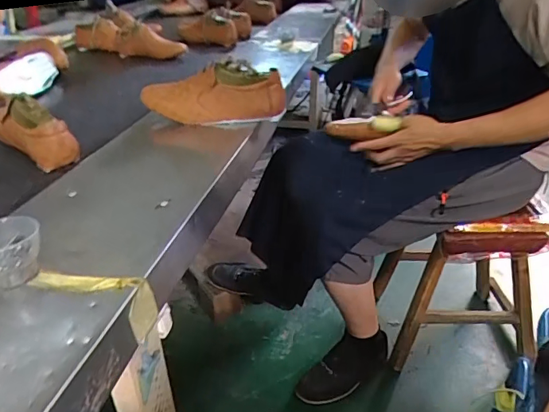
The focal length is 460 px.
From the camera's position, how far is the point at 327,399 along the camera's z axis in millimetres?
1102

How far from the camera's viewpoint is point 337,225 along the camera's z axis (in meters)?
0.902

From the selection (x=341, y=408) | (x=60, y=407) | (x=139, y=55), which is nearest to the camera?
(x=60, y=407)

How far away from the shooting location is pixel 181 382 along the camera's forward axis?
1.111m

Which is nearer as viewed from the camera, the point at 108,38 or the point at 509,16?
the point at 509,16

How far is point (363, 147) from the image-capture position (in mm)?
952

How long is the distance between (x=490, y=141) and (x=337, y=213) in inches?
12.69

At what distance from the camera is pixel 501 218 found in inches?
37.55

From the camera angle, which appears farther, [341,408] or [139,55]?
[139,55]

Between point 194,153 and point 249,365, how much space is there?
2.097 feet

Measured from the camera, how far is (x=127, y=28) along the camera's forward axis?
5.002ft

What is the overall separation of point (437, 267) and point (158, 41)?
1094 millimetres

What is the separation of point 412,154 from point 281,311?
25.92 inches

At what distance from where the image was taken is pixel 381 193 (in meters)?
0.925

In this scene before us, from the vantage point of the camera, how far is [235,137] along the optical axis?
82.2 cm

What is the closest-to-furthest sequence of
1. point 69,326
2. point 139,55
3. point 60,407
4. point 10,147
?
1. point 60,407
2. point 69,326
3. point 10,147
4. point 139,55

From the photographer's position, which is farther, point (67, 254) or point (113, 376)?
point (67, 254)

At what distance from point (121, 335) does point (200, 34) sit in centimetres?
159.3

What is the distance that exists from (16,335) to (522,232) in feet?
3.080

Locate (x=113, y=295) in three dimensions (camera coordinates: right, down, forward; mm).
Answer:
(-151, 84, 431)

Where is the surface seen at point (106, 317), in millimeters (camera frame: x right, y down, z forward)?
(-148, 99, 407)

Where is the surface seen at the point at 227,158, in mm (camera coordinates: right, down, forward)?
(-86, -87, 845)

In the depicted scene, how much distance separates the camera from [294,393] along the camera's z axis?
110.9 cm
